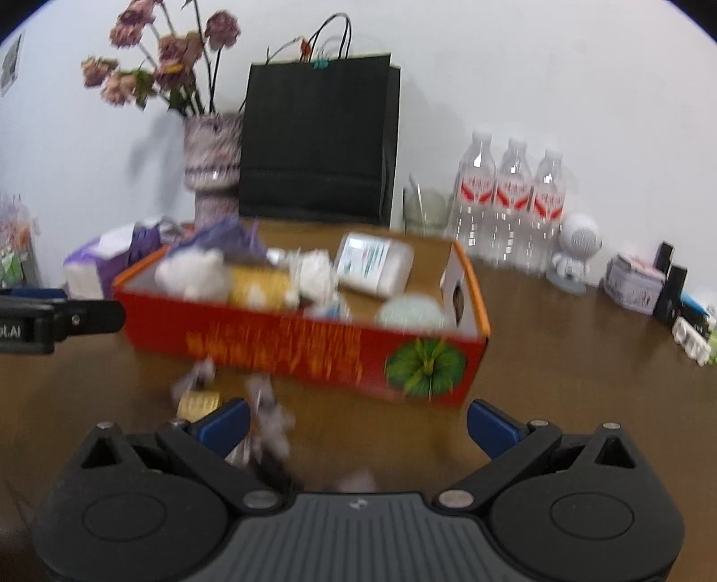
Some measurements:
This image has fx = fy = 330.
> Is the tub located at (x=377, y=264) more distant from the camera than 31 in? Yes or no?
no
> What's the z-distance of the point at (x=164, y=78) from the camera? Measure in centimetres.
Maybe 35.3 cm.
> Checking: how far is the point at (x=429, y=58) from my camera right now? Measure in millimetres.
Close to 428 mm.
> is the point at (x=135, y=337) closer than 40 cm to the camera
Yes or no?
yes
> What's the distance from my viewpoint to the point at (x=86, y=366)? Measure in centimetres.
That's 25.1 cm.
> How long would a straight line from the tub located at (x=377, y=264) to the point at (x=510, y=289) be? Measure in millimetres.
Approximately 230 mm.
